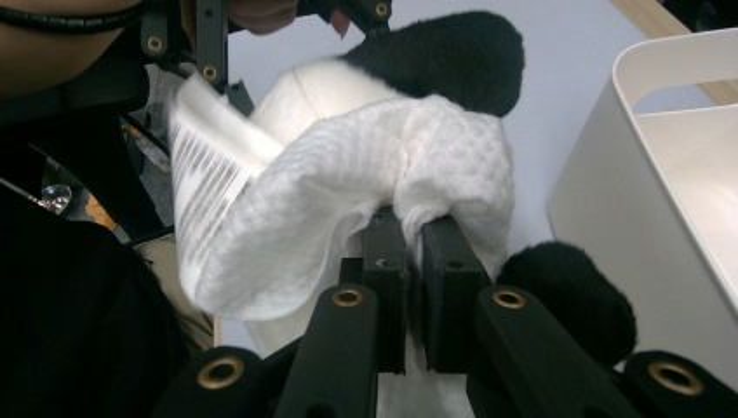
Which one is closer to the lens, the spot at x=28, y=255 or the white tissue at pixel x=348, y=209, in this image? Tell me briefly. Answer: That's the white tissue at pixel x=348, y=209.
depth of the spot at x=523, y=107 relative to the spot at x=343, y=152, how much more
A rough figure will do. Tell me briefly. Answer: About 304 millimeters.
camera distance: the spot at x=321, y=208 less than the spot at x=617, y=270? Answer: Yes.
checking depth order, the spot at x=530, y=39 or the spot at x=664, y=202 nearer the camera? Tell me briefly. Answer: The closer one is the spot at x=664, y=202.
